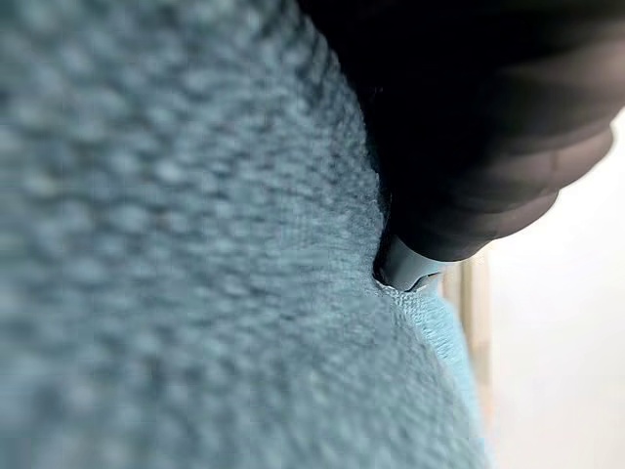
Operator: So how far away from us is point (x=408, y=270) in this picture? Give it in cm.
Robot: That's 8.6 cm.
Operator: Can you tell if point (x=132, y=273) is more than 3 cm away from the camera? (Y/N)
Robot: Y
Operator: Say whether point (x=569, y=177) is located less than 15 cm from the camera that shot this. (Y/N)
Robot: Y
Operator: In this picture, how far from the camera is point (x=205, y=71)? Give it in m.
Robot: 0.041 m, roughly.
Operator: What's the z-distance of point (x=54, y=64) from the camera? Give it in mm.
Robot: I'd say 49 mm.
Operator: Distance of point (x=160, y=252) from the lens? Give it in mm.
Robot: About 65 mm from the camera.
